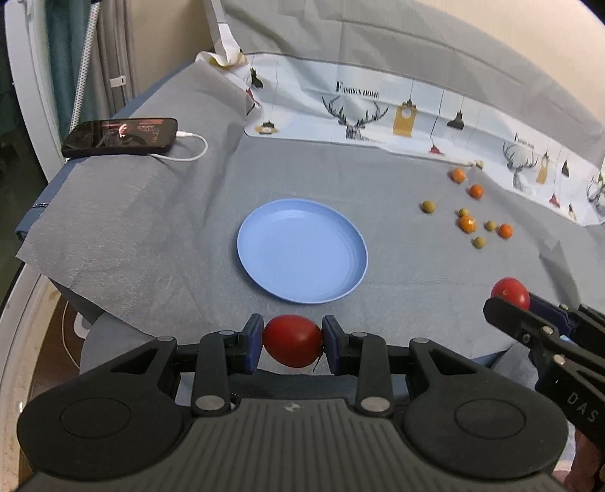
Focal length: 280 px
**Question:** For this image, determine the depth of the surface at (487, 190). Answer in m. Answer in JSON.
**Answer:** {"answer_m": 0.644}

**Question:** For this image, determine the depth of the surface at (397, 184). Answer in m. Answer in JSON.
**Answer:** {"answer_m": 0.604}

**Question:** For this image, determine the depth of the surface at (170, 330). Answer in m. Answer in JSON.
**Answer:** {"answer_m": 0.269}

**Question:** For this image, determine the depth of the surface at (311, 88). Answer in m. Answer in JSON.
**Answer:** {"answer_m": 0.665}

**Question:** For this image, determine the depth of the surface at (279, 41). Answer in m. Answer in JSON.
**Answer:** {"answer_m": 0.575}

